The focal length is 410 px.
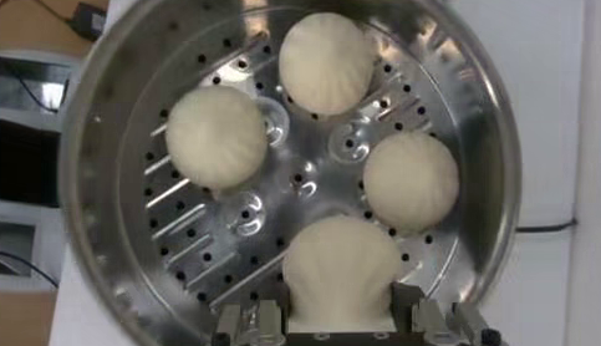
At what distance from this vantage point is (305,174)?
1.085 feet

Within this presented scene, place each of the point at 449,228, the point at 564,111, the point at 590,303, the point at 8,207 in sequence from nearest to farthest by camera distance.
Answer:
the point at 449,228 < the point at 590,303 < the point at 564,111 < the point at 8,207

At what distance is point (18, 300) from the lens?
44.97 inches

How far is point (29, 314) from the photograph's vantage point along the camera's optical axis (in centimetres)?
113.6

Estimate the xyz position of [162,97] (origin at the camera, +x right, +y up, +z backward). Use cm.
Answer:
(-11.1, 6.0, -34.1)

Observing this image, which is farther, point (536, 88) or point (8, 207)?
point (8, 207)

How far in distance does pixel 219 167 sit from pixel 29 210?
2.871 ft

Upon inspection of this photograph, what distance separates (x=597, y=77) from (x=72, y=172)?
55.9 centimetres

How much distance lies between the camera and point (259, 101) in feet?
1.123

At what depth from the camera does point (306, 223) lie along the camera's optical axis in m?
0.325

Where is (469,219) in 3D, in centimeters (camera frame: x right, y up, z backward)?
(12.6, -3.5, -29.6)

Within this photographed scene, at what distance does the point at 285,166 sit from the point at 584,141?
39.6 cm

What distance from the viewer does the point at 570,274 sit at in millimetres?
469

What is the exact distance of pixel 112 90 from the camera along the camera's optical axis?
0.983 ft

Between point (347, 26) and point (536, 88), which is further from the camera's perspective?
point (536, 88)

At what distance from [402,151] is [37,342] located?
1.241 m

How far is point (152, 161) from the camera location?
33.4 cm

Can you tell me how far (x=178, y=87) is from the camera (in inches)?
13.50

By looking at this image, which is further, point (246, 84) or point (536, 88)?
point (536, 88)

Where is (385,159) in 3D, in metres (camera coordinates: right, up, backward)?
(0.064, 0.009, -0.305)

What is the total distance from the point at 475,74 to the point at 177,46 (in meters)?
0.230

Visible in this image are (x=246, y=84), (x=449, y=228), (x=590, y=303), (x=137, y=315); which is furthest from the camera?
(x=590, y=303)

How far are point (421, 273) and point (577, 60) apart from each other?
394 millimetres
